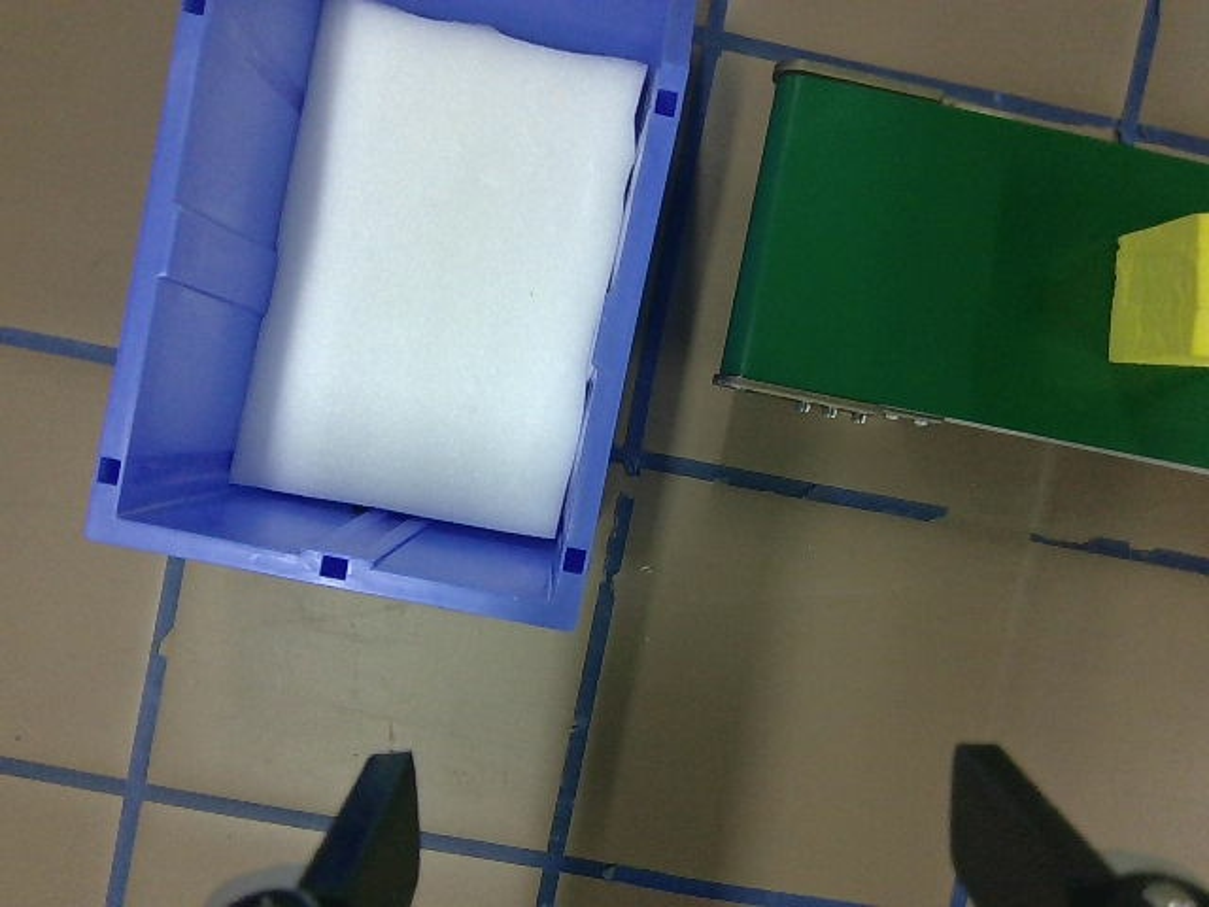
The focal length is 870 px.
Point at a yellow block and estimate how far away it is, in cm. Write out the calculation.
Position in the image: (1164, 291)
Endpoints: (1158, 225), (1158, 365)
Span in the image = 365 - 225 = 140 px
Actual span: about 6.4 cm
Distance from the camera = focal length * actual span / span in the image = 870 * 6.4 / 140 = 39.8 cm
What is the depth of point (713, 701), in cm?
50.4
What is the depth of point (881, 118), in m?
0.422
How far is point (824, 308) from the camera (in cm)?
42.4
